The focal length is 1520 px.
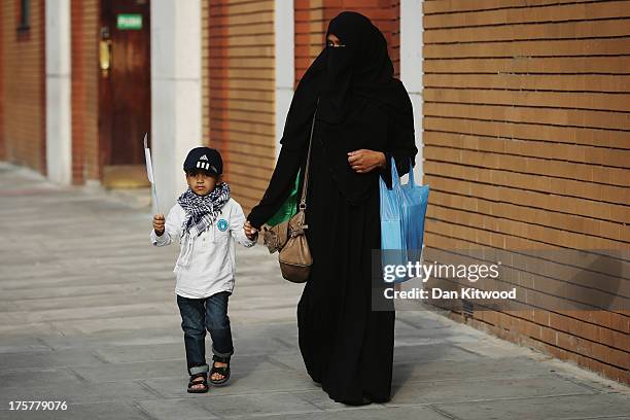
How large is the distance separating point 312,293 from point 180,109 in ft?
30.5

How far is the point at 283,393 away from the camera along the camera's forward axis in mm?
7840

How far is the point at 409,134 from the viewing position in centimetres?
761

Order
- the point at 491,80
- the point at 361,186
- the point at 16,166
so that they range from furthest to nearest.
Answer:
the point at 16,166 → the point at 491,80 → the point at 361,186

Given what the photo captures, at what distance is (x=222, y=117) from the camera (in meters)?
15.9

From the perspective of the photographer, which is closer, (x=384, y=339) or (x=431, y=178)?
(x=384, y=339)

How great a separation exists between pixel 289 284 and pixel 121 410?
4587mm

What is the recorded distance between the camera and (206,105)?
1652 cm

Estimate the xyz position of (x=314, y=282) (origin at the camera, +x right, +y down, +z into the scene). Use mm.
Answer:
(-3, 362, 7570)

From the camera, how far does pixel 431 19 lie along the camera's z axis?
1045 centimetres

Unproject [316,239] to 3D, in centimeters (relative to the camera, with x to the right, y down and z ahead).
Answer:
(1, 15, 756)

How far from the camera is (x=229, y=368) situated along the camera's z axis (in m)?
8.00

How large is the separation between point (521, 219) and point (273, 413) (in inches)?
98.1

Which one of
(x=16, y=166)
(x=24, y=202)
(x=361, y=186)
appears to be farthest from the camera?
(x=16, y=166)

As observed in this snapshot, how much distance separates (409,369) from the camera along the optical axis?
854cm

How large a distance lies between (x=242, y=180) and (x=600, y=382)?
7.67 m

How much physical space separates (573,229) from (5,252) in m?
7.37

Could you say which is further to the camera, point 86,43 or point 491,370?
point 86,43

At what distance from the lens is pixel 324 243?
24.7 feet

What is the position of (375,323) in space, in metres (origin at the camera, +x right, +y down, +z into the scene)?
(0.30, 0.56, 7.50)

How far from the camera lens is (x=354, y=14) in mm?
7359

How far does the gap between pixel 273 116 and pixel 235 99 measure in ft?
4.34

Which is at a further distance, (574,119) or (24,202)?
(24,202)
